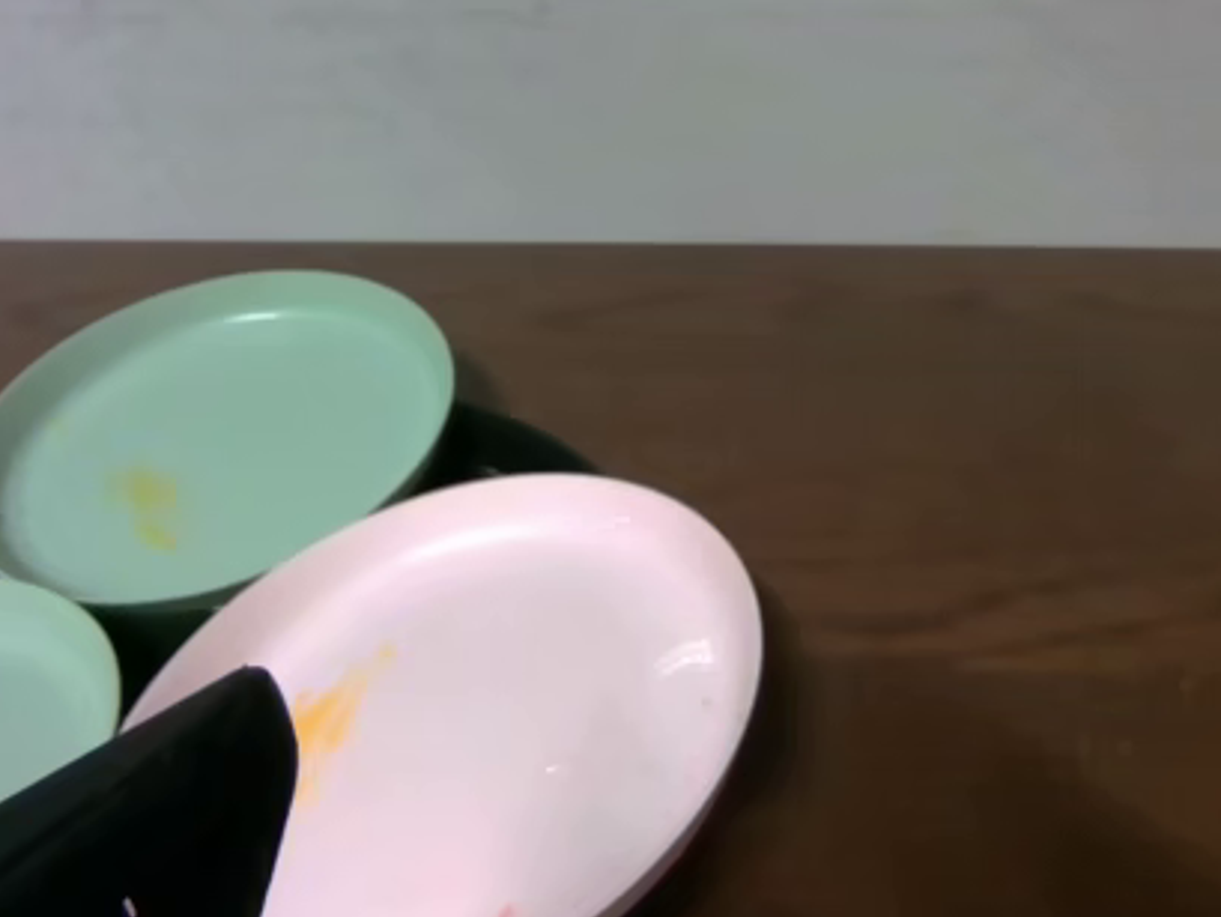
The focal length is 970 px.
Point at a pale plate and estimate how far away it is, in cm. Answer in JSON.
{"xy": [506, 640], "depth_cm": 30.2}
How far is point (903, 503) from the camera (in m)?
0.390
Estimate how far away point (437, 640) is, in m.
0.305
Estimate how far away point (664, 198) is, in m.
0.589
